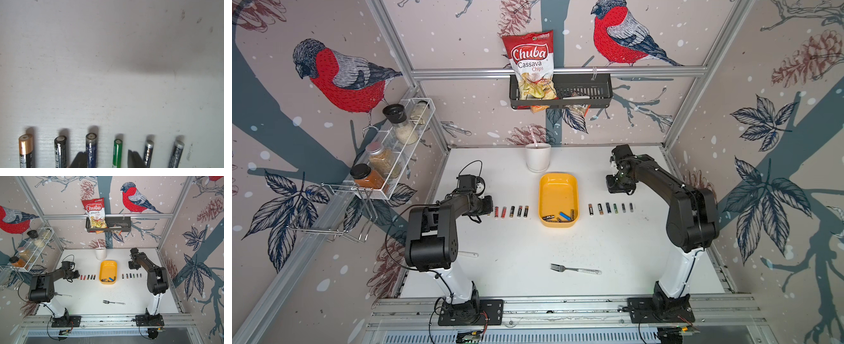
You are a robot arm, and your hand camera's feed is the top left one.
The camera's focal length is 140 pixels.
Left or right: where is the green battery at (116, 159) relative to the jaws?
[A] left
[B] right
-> B
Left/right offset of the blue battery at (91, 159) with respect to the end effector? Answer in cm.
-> 1.6 centimeters to the left
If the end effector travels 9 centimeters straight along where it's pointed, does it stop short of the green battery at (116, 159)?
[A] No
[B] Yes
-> A
